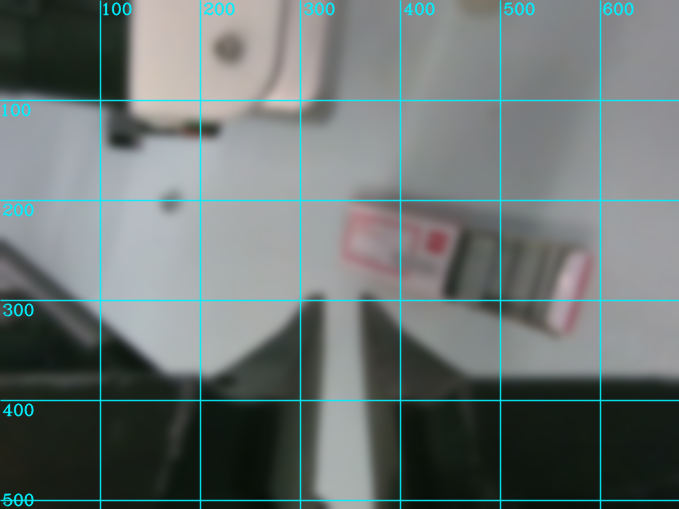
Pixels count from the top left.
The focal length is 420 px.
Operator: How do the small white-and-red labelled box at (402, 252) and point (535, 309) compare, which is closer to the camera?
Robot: point (535, 309)
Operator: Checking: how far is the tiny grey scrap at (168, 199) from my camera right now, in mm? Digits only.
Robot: 325
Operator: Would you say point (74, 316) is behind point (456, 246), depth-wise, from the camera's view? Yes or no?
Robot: yes
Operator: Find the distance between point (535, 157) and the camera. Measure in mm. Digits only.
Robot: 198
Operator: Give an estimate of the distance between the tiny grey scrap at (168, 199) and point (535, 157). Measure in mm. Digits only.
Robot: 263
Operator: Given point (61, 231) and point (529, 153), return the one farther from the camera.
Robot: point (61, 231)
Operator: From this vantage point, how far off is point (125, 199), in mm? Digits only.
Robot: 359
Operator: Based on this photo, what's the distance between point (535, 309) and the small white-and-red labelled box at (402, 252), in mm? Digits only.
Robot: 69
